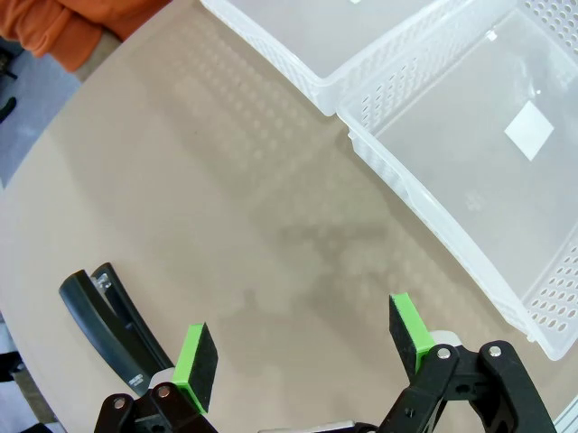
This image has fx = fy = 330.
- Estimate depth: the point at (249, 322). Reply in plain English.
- Around 24.7 centimetres.
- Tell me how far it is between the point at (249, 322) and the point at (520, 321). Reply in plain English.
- ~19.6 centimetres
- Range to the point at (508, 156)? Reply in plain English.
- Around 22.8 centimetres.
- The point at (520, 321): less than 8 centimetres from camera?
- nope
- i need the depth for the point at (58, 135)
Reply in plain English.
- It's about 29.8 centimetres away.
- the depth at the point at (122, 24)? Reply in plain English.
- Looks like 35.2 centimetres.
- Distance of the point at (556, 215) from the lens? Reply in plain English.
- I'd estimate 21.6 centimetres.
